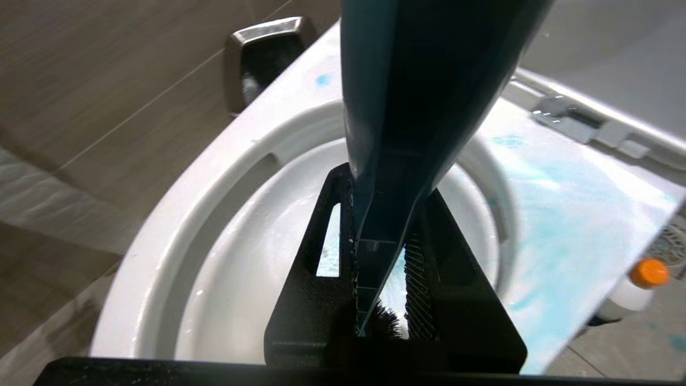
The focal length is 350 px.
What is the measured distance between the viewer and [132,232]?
2.375ft

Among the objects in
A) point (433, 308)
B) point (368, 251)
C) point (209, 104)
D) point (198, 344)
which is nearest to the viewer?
point (433, 308)

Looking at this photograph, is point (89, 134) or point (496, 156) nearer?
point (496, 156)

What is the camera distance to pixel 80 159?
0.614 m

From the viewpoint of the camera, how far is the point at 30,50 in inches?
18.90

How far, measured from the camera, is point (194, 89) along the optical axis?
693 millimetres

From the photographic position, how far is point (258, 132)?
0.381 metres

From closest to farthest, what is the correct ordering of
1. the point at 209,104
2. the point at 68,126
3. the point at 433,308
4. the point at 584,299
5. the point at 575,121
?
the point at 433,308
the point at 584,299
the point at 575,121
the point at 68,126
the point at 209,104

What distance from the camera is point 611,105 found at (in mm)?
287

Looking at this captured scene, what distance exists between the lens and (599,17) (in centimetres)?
25.0

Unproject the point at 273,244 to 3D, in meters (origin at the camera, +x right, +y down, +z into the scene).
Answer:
(-0.095, 0.068, 0.451)

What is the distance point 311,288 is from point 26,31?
62.3cm

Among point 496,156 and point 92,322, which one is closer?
point 496,156

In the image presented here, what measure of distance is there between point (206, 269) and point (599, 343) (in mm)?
652

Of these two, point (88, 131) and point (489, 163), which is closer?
point (489, 163)

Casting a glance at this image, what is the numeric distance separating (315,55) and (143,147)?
1.522 ft

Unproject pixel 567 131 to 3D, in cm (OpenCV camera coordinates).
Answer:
(21.0, -5.7, 32.5)

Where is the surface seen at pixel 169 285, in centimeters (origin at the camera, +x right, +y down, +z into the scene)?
(-17.4, 9.2, 33.6)

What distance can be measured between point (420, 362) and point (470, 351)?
1.1cm

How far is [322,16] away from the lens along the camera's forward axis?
0.817m

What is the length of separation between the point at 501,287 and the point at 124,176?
722mm

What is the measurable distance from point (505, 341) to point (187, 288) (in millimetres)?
364

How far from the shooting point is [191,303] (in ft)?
1.207
